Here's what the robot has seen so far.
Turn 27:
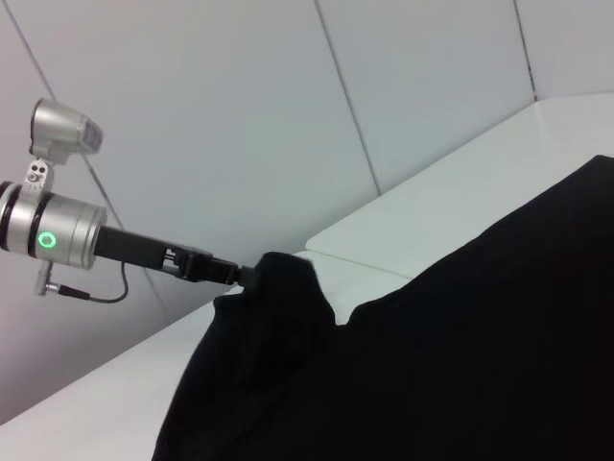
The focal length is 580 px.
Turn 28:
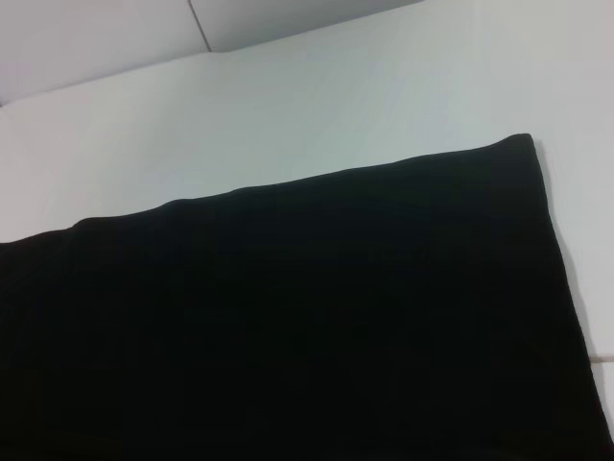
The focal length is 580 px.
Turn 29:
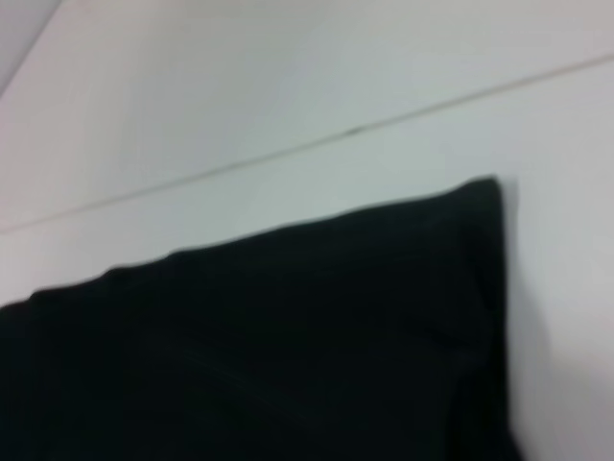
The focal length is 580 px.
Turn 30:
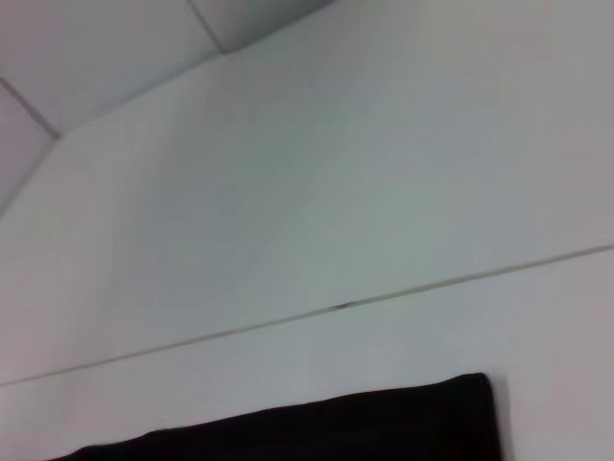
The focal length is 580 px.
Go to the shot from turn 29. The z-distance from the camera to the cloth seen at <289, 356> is 33.0 cm.
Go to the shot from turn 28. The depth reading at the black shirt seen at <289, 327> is 37.1 cm.
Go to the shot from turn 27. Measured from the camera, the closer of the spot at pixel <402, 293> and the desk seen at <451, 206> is the spot at pixel <402, 293>.
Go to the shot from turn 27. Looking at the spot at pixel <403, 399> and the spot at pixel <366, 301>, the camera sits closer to the spot at pixel <403, 399>.
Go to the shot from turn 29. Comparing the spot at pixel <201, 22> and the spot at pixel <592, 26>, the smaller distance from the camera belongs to the spot at pixel <592, 26>.
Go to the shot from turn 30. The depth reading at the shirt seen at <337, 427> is 34.4 cm.
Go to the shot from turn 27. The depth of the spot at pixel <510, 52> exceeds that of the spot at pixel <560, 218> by 39.5 cm.
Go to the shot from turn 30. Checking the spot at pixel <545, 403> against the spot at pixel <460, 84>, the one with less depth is the spot at pixel <545, 403>.
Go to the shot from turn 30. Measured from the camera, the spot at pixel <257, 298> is 47.1 cm away.
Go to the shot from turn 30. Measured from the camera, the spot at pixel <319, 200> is 52.2 cm away.
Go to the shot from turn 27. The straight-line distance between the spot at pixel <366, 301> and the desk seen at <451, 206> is 23.6 cm.
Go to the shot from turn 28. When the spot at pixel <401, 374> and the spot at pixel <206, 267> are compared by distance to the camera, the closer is the spot at pixel <401, 374>.
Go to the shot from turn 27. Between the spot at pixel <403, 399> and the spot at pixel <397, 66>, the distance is 62.0 cm.
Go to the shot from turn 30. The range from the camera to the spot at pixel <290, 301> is 44.8 cm.
